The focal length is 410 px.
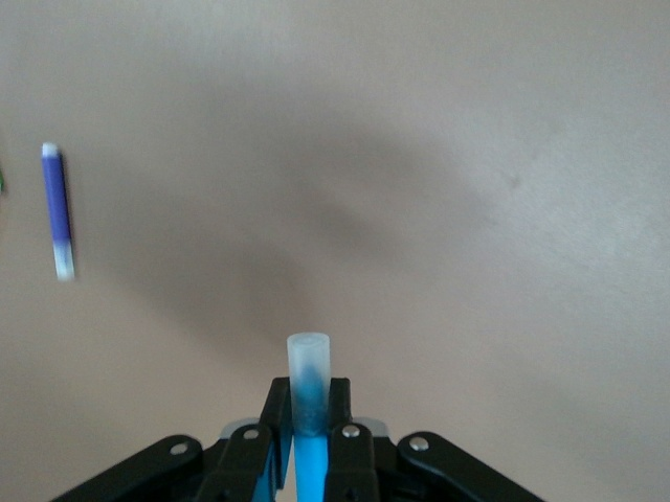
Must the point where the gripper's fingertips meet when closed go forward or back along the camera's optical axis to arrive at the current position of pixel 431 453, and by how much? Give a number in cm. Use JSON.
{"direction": "back", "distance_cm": 6.0}

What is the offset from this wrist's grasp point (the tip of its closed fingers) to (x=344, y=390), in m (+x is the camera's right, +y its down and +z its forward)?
(0.014, -0.009, -0.016)

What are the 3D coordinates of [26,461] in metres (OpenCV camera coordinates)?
(-0.397, 0.268, 0.515)

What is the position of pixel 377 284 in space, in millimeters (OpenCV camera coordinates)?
(35, 28, 353)

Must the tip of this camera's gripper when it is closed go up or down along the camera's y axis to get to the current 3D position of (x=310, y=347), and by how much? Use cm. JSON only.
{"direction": "up", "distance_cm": 2.6}

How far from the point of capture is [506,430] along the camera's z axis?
0.353 metres

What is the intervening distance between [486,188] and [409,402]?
7.89 inches

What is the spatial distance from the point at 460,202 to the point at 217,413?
32.4 cm

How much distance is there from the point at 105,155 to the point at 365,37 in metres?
0.269

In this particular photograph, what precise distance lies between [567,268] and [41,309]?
535 millimetres

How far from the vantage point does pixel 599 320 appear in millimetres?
315

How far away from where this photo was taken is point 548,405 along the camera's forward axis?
339 mm

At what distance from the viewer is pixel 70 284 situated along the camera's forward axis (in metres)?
0.435

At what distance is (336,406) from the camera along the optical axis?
0.446 ft

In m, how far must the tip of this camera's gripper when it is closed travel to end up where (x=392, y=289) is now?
0.197

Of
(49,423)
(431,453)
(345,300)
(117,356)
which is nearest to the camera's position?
(431,453)

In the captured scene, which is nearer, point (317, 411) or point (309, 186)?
point (317, 411)

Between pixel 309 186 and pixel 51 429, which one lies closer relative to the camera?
pixel 309 186

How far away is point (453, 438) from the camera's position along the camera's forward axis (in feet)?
1.202

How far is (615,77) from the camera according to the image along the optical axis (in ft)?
0.916

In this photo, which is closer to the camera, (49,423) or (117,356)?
(117,356)

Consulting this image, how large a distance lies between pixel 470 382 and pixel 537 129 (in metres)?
0.214

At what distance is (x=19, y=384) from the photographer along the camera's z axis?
488 millimetres

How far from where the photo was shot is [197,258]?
390mm

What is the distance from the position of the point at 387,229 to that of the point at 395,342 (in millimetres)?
102

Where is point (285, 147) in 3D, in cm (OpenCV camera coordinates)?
(-4.5, -8.9, 34.6)

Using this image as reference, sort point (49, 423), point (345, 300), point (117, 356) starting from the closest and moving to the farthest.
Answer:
point (345, 300)
point (117, 356)
point (49, 423)
